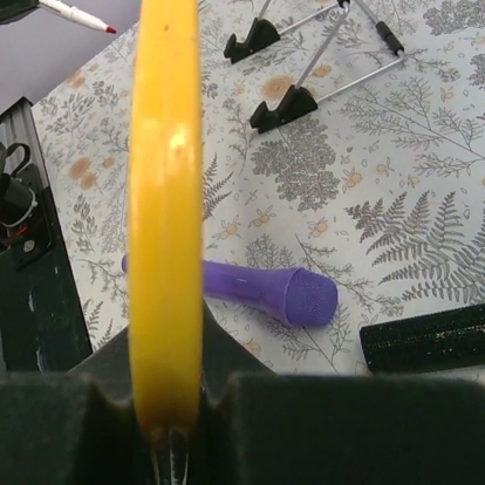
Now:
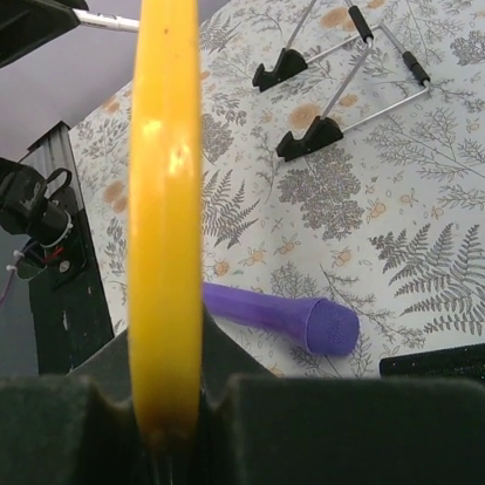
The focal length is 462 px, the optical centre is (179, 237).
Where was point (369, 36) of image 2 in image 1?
[346, 1]
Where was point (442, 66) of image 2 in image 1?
[415, 36]
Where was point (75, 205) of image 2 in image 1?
[40, 183]
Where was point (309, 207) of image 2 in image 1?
[284, 179]
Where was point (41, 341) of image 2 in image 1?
[5, 324]
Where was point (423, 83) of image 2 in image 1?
[397, 53]
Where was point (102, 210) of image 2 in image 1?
[68, 187]
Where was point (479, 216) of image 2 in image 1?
[455, 183]
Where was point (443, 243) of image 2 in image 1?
[419, 211]
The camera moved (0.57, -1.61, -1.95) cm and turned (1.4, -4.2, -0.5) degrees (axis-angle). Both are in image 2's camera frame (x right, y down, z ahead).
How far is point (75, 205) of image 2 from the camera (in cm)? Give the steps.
Same point in image 1: (40, 183)
Lens distortion: small
Corrected for the turn = (40, 183) rotated by (-1.4, 4.2, 0.5) degrees = (77, 194)
Shift in y = 194 - 205 = -11 px
Pixels from centre = 194 - 237 = -43 px
Depth = (focal length * move down - pixels from centre * move ahead) / shift = (462 * (-1.61) - (-43) * (-1.95)) / (-11) = (-743.82 - 83.85) / (-11) = -827.67 / (-11) = 75.2 cm
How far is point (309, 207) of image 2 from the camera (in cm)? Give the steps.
Same point in image 1: (284, 179)
Lens distortion: small
Corrected for the turn = (284, 179) rotated by (-1.4, 4.2, 0.5) degrees = (320, 190)
Shift in y = 190 - 207 = -17 px
Pixels from centre = 190 - 237 = -47 px
Depth = (focal length * move down - pixels from centre * move ahead) / shift = (462 * (-1.61) - (-47) * (-1.95)) / (-17) = (-743.82 - 91.65) / (-17) = -835.47 / (-17) = 49.1 cm
